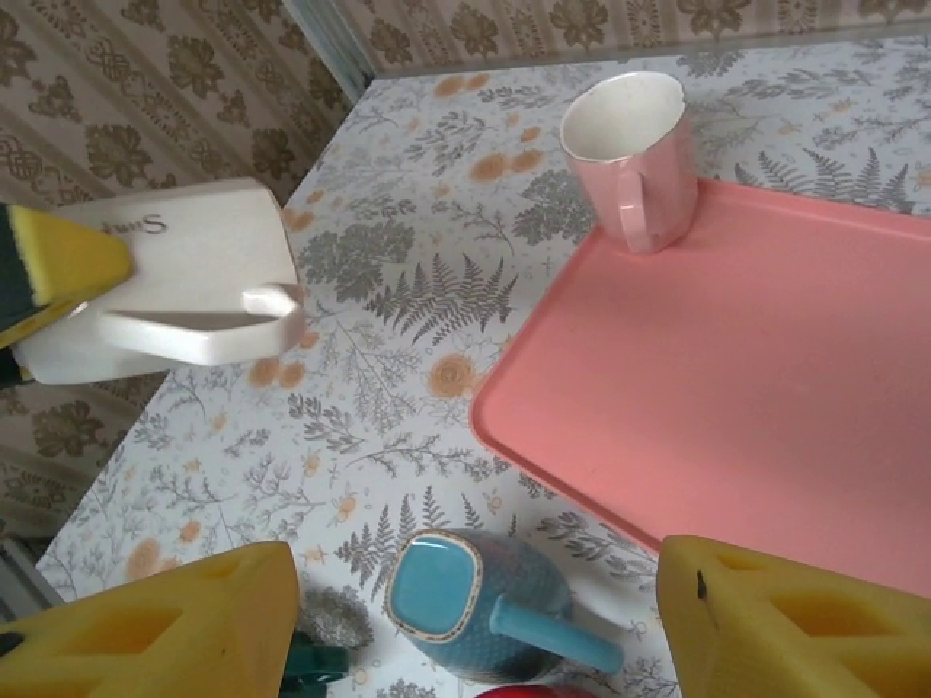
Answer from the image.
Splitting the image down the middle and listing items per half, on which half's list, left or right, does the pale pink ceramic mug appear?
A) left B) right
B

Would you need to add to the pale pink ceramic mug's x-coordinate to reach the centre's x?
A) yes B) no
B

